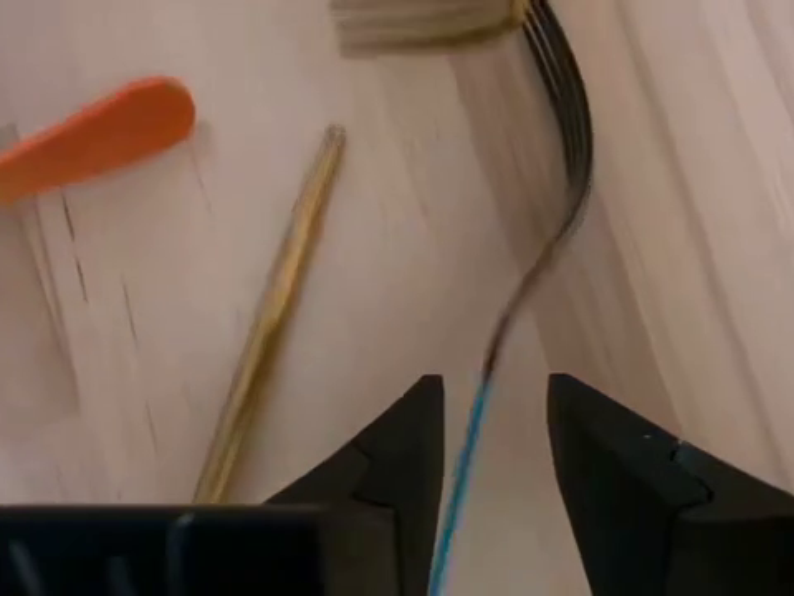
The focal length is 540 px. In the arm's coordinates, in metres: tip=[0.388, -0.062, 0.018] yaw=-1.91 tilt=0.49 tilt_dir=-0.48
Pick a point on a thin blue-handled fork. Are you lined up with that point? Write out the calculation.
Thin blue-handled fork: at (505, 331)
Going straight down, the gripper lands at: (488, 387)
Error right in the image ≈ 0.004 m
Error up in the image ≈ 0.014 m
Image right, in the arm's axes = (cos(yaw), sin(yaw)) = (cos(-1.91), sin(-1.91)) = (-0.333, -0.943)
Image up, in the arm's axes = (-sin(yaw), cos(yaw)) = (0.943, -0.333)
Move = error right · image right + error up · image up = 0.004 · (-0.333, -0.943) + 0.014 · (0.943, -0.333) = (0.012, -0.008) m
Goal = tip + move = (0.388, -0.062) + (0.012, -0.008) = (0.400, -0.070) m
Distance to move = √(0.012² + (-0.008)²) = 0.014 m
Lined up (within 0.02 m)? 0.014 < 0.02, so yes
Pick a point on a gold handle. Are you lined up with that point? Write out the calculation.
Gold handle: at (267, 331)
Going straight down, the gripper lands at: (488, 387)
Error right in the image ≈ -0.054 m
Error up in the image ≈ 0.013 m
Image right, in the arm's axes = (cos(yaw), sin(yaw)) = (cos(-1.91), sin(-1.91)) = (-0.333, -0.943)
Image up, in the arm's axes = (-sin(yaw), cos(yaw)) = (0.943, -0.333)
Move = error right · image right + error up · image up = -0.054 · (-0.333, -0.943) + 0.013 · (0.943, -0.333) = (0.030, 0.047) m
Goal = tip + move = (0.388, -0.062) + (0.030, 0.047) = (0.418, -0.015) m
Distance to move = √(0.030² + 0.047²) = 0.056 m
Lined up (within 0.02 m)? 0.056 ≥ 0.02, so no
